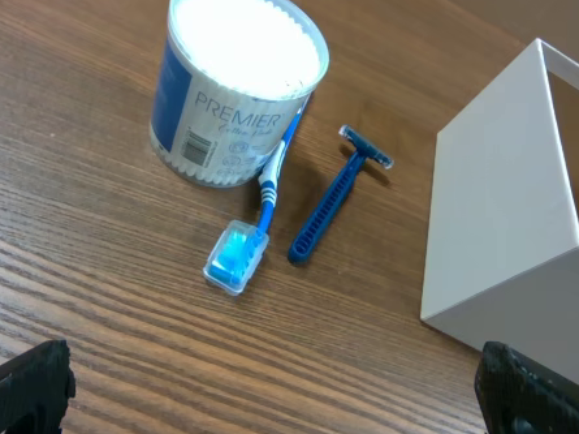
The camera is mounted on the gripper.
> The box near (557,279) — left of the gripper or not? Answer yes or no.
No.
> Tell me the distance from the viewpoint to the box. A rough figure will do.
It's roughly 189 millimetres from the lens.
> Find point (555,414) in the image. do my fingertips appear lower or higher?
The fingertips are higher in the image.
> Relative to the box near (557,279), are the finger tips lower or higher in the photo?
The finger tips are lower in the photo.
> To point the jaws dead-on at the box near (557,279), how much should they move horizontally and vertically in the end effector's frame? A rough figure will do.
The gripper should go 127 millimetres right and 38 millimetres down.
